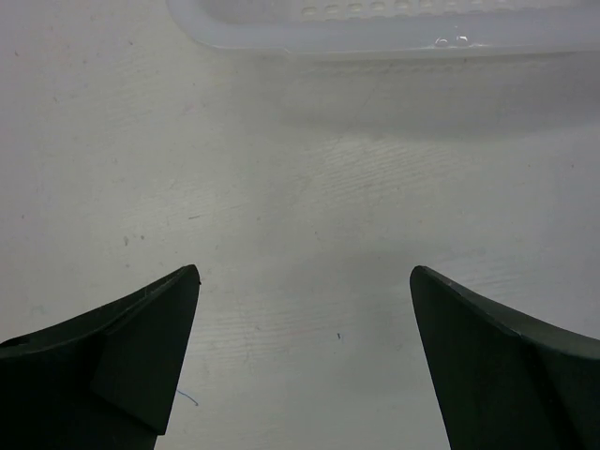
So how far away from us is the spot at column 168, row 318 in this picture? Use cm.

11.8 centimeters

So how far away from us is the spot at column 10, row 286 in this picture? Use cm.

32.0 centimeters

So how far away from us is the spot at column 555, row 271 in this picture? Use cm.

24.0 centimeters

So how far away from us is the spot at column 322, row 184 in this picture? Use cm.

26.6 centimeters

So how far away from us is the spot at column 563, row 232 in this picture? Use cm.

23.8 centimeters

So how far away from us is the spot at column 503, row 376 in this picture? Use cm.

8.0 centimeters

